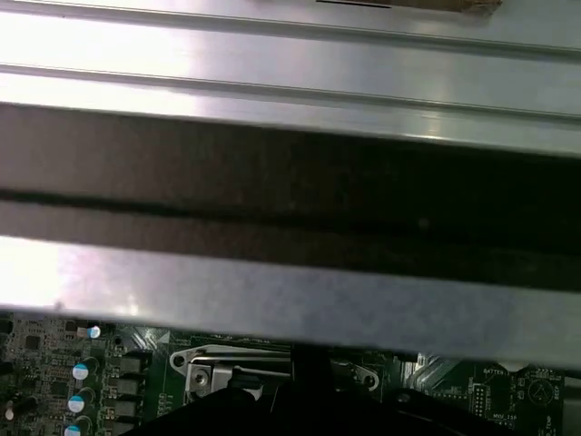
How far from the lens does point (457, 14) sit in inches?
8.23

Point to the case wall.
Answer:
(290, 183)

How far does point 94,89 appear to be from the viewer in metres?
0.215

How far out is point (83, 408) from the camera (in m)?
0.171

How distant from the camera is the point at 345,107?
21.2 centimetres

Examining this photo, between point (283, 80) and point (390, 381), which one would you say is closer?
point (390, 381)

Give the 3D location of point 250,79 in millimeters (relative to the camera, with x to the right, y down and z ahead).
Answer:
(-23, -84, 211)

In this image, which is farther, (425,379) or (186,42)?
(186,42)

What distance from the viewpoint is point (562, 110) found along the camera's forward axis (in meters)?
0.207

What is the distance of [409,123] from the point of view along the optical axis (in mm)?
212

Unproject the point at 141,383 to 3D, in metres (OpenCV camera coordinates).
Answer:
(-0.072, 0.079, 0.174)

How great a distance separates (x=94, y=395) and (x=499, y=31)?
0.974 ft

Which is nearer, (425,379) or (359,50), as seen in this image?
(425,379)

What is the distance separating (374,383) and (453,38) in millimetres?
197

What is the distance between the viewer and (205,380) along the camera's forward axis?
17.2cm

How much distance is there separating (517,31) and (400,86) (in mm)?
76

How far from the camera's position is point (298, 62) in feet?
0.691
